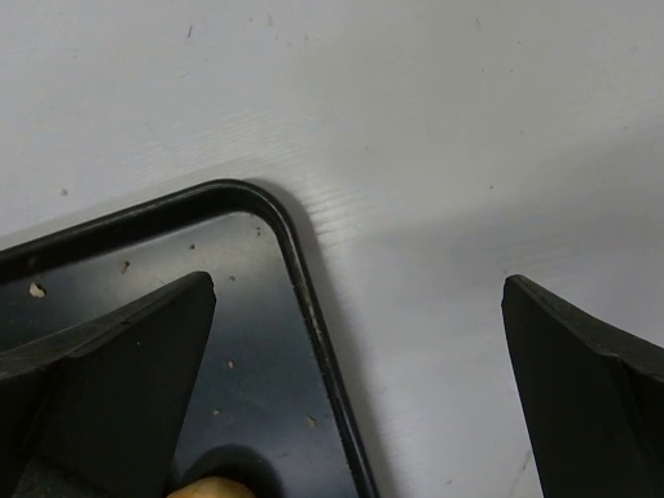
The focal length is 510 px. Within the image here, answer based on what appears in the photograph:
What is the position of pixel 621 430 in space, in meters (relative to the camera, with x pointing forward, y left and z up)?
(0.075, -0.044, -0.028)

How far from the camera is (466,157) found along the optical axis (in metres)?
0.266

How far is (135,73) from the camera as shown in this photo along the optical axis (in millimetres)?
294

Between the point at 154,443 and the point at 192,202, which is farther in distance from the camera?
the point at 192,202

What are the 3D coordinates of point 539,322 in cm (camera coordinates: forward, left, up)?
(11.4, -4.8, -1.7)

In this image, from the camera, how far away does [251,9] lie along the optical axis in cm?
28.0

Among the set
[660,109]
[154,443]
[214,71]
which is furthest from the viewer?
[214,71]

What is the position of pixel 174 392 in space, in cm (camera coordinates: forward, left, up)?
(12.7, 3.8, -3.4)

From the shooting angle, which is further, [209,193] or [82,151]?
[82,151]

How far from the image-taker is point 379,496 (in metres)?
0.265

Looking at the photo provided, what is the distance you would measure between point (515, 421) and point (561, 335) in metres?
0.195

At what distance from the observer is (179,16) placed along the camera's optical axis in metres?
0.287

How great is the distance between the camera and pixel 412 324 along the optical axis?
0.277 m

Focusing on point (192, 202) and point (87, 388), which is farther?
point (192, 202)

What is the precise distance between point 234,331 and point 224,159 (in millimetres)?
97

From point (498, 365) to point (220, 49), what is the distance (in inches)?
9.15

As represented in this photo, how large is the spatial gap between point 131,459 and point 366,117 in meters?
0.211

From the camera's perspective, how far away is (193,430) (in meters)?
0.302

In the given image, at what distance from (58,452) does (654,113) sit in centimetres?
28.6

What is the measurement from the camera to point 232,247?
0.290 metres

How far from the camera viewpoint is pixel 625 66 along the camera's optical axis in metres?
0.248

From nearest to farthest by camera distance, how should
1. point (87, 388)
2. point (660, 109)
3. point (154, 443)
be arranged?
1. point (87, 388)
2. point (154, 443)
3. point (660, 109)

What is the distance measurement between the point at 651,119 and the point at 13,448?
0.948 feet
